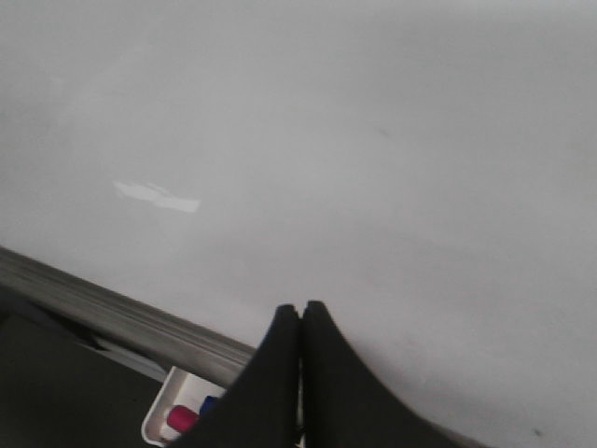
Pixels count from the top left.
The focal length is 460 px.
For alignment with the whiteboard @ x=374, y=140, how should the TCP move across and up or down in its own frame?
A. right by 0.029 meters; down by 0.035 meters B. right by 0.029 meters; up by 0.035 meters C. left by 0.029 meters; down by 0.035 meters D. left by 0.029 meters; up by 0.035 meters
B
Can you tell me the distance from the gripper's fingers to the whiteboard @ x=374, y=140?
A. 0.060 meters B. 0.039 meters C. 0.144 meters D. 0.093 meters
D
